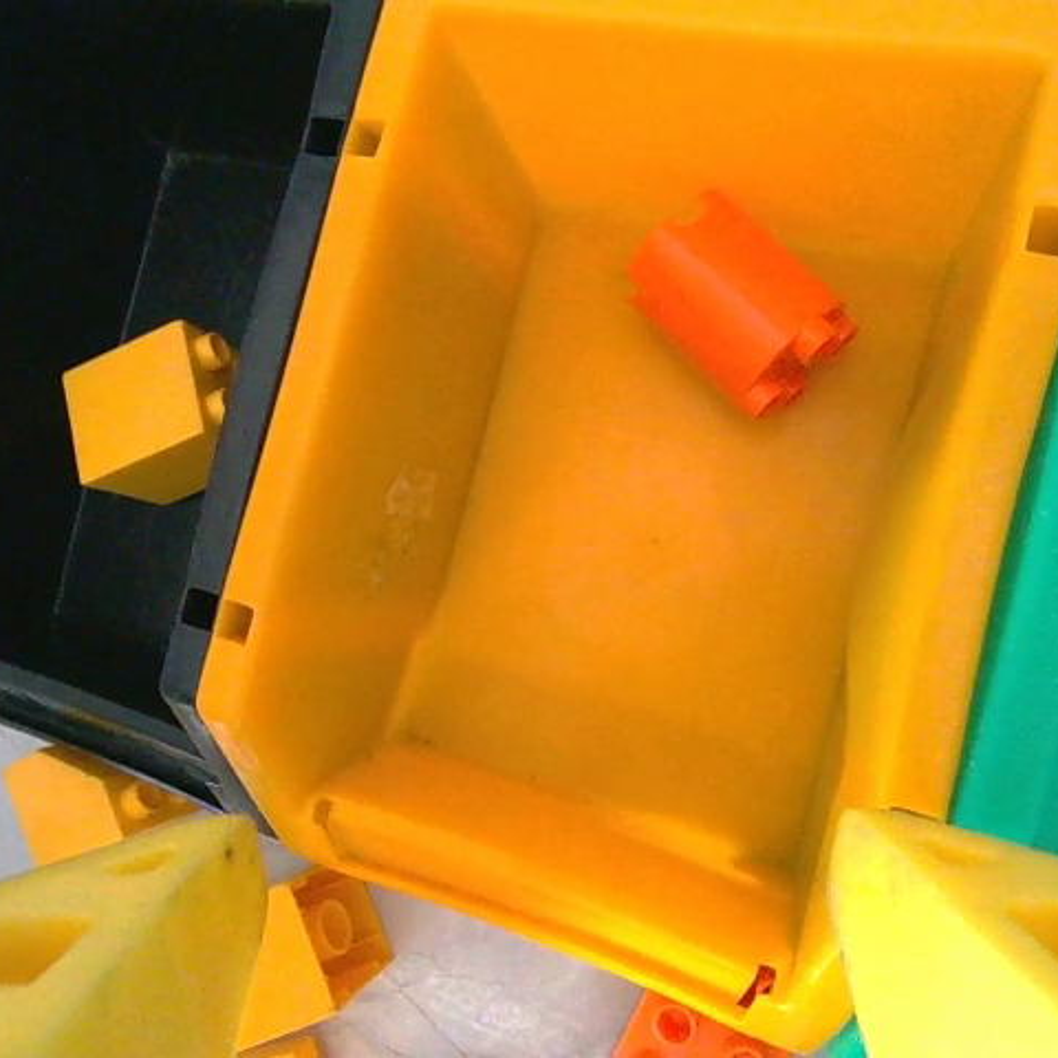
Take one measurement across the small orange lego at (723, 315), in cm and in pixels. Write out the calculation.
True span ≈ 2.9 cm
Opposite edges: (688, 354), (786, 249)
Span in pixels = √((786 - 688)² + (354 - 249)²) = 144 px
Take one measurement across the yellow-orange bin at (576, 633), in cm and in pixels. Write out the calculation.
True span ≈ 11.8 cm
Opposite edges: (289, 360), (1001, 538)
Span in pixels = √((1001 - 289)² + (538 - 360)²) = 734 px
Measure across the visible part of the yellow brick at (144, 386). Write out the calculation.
True span ≈ 4.3 cm
Opposite edges: (122, 491), (157, 330)
Span in pixels = √((157 - 122)² + (491 - 330)²) = 165 px
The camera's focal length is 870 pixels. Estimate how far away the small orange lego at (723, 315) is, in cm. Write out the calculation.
Distance from the camera = focal length × true span / span in pixels = 870 × 2.9 / 144 = 17.5 cm
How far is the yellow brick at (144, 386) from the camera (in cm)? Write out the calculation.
Distance from the camera = focal length × true span / span in pixels = 870 × 4.3 / 165 = 22.7 cm
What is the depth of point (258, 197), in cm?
25.0
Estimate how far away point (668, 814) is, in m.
0.20
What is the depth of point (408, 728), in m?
0.22
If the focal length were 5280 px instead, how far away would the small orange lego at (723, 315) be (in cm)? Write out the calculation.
Distance from the camera = focal length × true span / span in pixels = 5280 × 2.9 / 144 = 106.3 cm
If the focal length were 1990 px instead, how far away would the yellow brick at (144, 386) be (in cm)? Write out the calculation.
Distance from the camera = focal length × true span / span in pixels = 1990 × 4.3 / 165 = 51.9 cm
